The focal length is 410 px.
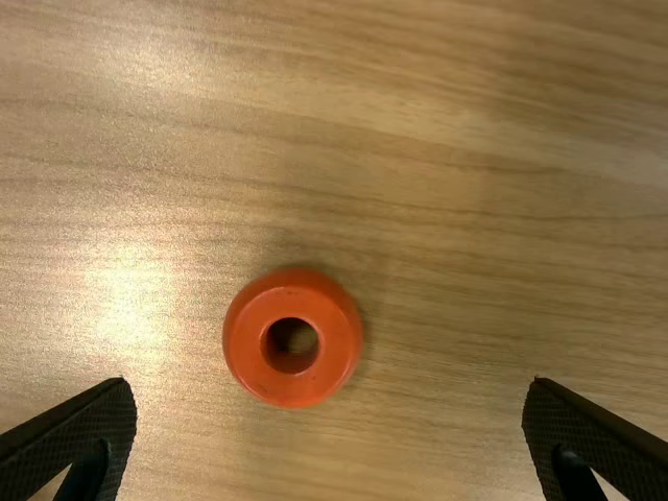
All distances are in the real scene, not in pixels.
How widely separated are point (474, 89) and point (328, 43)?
5.1 centimetres

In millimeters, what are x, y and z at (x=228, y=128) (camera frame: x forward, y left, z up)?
(132, 32, 40)

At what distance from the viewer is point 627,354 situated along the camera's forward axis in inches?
5.72

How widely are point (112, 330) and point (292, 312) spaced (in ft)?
0.218

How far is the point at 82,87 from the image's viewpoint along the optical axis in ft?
0.423

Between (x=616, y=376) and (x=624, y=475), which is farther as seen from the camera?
(x=616, y=376)

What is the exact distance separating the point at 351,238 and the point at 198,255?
0.169 ft

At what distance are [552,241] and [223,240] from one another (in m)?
0.113

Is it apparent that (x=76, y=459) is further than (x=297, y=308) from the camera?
No

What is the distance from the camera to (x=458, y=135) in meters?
0.135

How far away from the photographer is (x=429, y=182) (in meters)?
0.136

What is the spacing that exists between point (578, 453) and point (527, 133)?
0.102 meters

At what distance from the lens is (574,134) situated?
0.137 metres

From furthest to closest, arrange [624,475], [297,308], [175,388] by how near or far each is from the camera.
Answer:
[175,388] → [297,308] → [624,475]

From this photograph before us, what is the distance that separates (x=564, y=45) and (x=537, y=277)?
0.078 meters

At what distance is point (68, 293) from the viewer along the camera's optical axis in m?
0.135

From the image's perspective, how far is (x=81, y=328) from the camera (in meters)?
0.137

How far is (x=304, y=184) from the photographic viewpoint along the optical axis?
13.5 centimetres

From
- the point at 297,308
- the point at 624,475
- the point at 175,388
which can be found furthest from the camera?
the point at 175,388

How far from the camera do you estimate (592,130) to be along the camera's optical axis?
0.137m

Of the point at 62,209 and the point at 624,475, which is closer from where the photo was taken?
the point at 624,475

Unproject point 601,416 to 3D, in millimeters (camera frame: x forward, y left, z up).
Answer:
(71, -48, -29)

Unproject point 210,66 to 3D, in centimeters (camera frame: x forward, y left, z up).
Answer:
(13.0, 3.8, 6.0)
